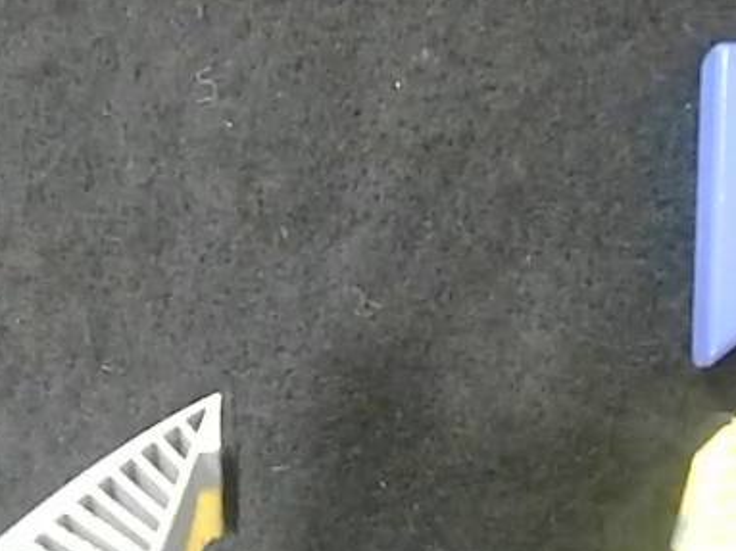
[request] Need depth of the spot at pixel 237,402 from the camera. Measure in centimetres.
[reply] 13.8 cm.
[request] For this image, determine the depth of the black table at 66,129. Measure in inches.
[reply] 5.7 in.
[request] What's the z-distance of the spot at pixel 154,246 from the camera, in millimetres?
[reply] 142 mm.
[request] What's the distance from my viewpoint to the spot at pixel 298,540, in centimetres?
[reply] 13.5 cm.
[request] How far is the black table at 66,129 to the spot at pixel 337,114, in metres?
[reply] 0.047 m.
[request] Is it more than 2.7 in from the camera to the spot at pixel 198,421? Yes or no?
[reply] Yes.
